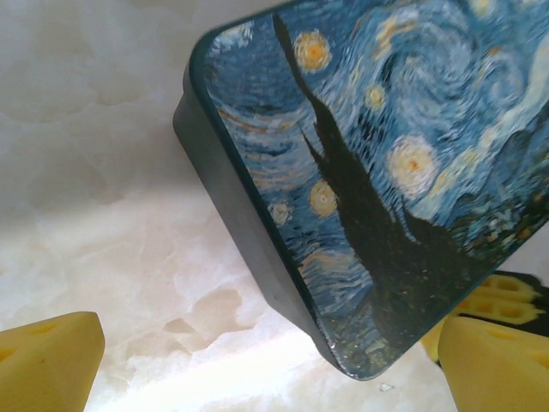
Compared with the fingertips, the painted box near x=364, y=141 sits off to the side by 0.032m right.
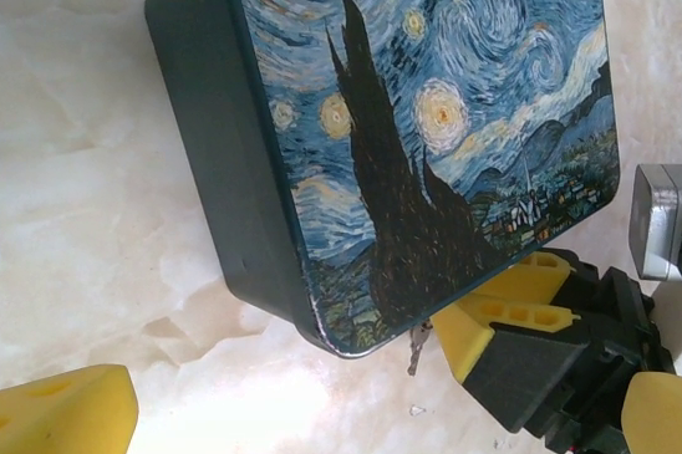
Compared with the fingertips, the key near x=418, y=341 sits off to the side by 0.020m right.
